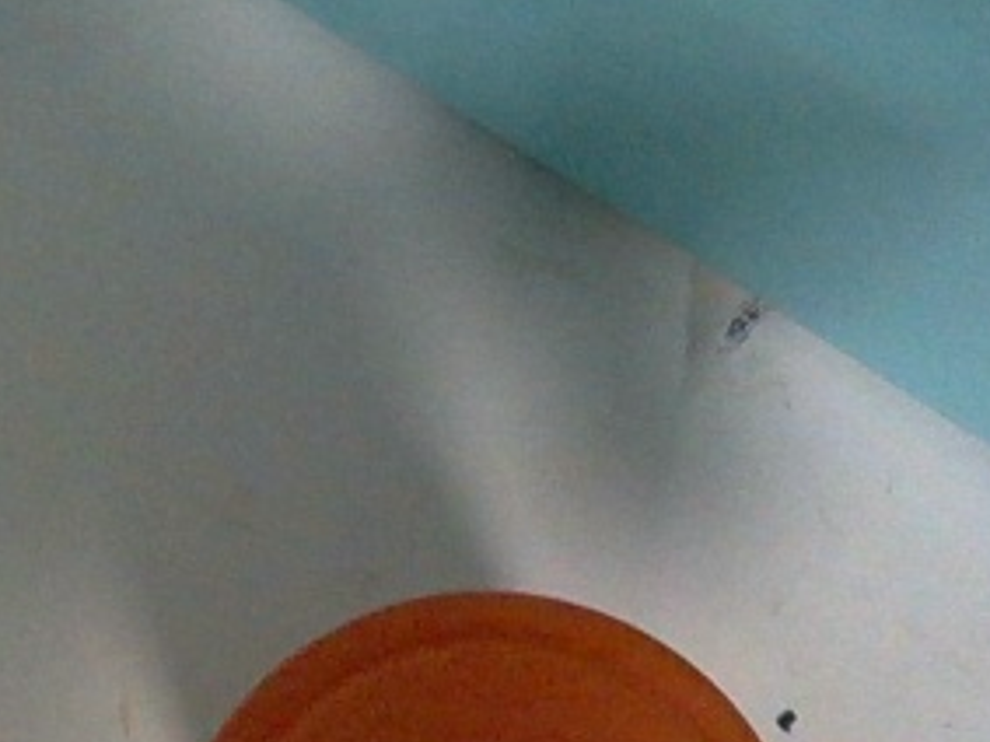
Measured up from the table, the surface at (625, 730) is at 0.079 m.
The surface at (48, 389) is 0.000 m above the table.
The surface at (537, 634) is 0.079 m above the table.
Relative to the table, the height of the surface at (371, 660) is 0.079 m.
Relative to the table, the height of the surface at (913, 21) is 0.074 m.
